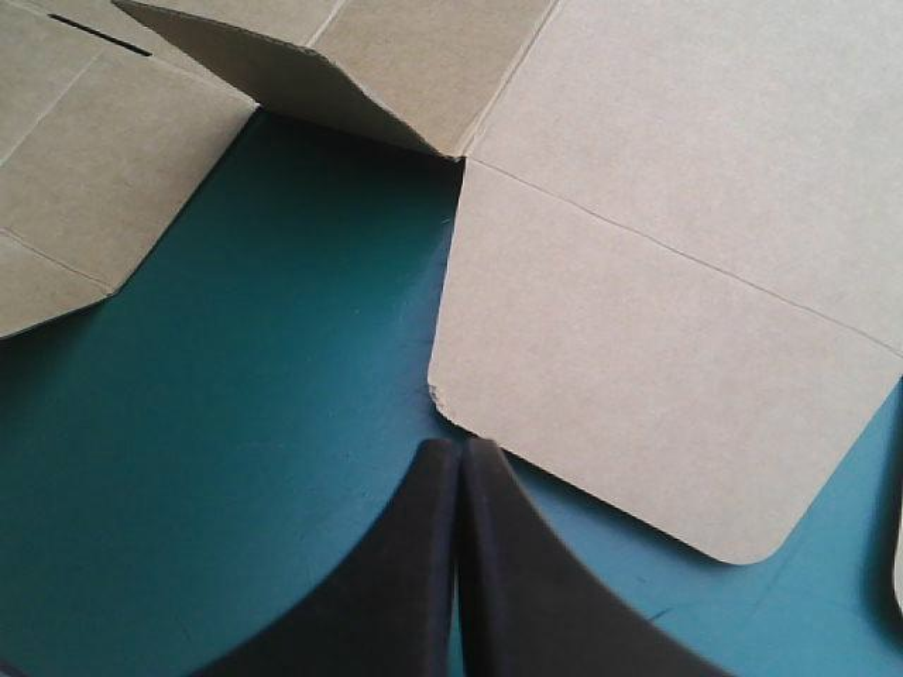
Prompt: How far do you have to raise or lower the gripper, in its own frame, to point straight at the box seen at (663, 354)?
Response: Down: 0.033 m

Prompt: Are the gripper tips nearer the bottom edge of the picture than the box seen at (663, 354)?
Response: Yes

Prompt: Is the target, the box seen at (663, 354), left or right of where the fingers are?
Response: Right

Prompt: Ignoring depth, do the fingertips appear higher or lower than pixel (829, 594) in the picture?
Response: Higher

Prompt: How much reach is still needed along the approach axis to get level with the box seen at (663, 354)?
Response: 0.127 m

